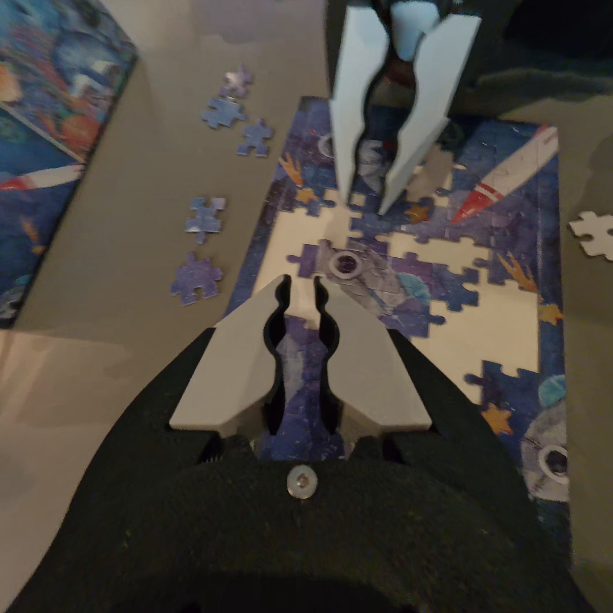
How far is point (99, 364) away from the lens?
0.570 feet

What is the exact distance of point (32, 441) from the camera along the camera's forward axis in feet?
0.531

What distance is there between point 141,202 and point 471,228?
26.0 centimetres

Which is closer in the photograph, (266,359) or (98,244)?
(266,359)

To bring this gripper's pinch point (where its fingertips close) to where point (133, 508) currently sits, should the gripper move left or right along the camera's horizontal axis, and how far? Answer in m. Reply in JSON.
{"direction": "left", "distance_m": 0.032}

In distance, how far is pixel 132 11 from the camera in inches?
11.50

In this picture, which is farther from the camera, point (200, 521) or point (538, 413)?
point (538, 413)

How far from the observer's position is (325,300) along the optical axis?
0.391ft

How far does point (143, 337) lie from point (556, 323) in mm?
273

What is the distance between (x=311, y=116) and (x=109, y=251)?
0.205 meters

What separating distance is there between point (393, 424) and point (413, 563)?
27 millimetres

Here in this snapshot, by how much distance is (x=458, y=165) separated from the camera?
20.6 centimetres

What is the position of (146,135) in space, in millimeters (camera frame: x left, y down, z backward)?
(146, -155, -234)

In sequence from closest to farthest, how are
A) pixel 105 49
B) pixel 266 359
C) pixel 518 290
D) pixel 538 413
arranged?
pixel 266 359, pixel 538 413, pixel 518 290, pixel 105 49

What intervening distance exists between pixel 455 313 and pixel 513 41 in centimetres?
28.2

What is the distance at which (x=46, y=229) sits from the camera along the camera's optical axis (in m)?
0.201

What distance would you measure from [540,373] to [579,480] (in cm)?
5.6

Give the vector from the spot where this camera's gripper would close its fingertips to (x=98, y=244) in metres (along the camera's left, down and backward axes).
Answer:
(0.164, -0.034, -0.050)

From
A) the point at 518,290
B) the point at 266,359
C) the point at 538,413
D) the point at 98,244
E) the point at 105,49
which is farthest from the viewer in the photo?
the point at 105,49

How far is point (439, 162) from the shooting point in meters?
0.207

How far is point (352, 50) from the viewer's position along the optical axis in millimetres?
148

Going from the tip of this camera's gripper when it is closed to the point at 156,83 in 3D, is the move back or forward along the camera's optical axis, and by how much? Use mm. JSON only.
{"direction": "forward", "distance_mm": 102}

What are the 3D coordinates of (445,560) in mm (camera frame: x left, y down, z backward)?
(-22, 40, -41)

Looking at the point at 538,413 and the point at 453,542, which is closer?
the point at 453,542

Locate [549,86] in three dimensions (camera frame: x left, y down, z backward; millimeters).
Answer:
(-212, -192, -224)

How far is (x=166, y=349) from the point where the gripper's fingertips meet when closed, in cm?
10.7

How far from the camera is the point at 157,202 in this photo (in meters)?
0.212
